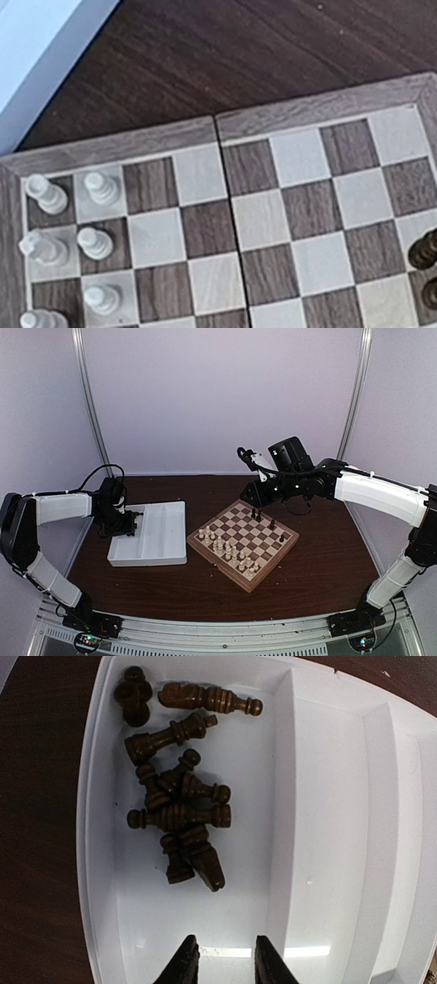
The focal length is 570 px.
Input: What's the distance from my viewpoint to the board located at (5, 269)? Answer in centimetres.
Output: 31
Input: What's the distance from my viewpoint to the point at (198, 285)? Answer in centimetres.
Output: 30
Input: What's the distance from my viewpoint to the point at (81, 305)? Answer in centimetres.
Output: 30
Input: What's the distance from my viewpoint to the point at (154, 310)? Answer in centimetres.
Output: 30
